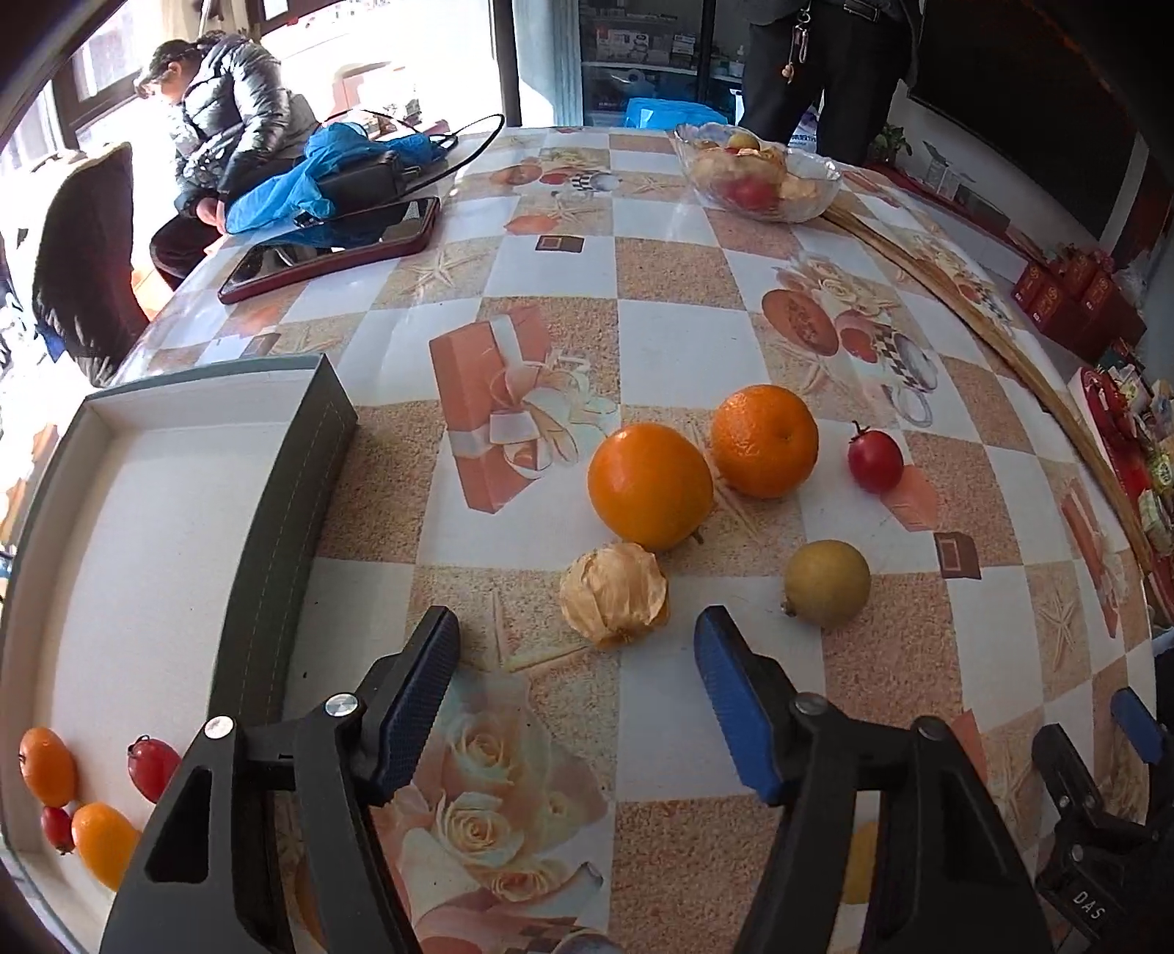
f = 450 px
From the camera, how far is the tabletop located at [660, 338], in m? Roughly 0.182 metres.
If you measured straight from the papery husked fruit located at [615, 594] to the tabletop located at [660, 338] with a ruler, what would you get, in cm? Roughly 12.1 centimetres.
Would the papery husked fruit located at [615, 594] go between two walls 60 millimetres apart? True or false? True.
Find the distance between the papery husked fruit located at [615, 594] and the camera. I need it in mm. Roughly 107 millimetres.
